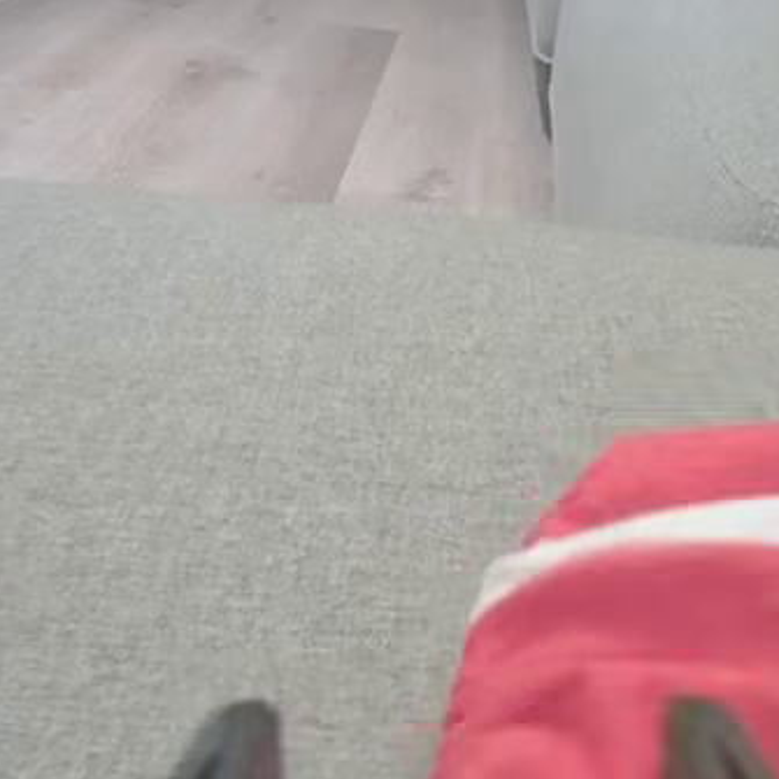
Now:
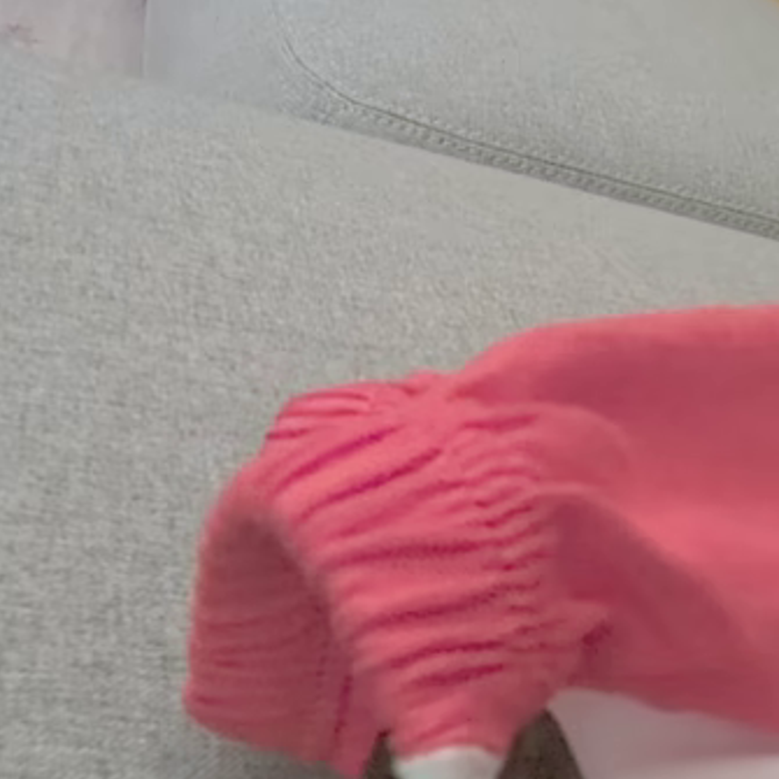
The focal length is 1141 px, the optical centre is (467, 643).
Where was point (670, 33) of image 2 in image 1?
out of view
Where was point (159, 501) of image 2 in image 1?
hidden
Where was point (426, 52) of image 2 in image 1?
out of view
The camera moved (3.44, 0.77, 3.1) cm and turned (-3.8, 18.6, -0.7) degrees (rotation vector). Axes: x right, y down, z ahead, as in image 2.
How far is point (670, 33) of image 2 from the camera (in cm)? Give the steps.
Match in image 1: out of view, so can't triangulate
Depth by eye ≈ 67.0 cm
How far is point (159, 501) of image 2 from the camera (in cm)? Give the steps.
Match in image 1: hidden, so can't triangulate
Depth by eye ≈ 17.4 cm
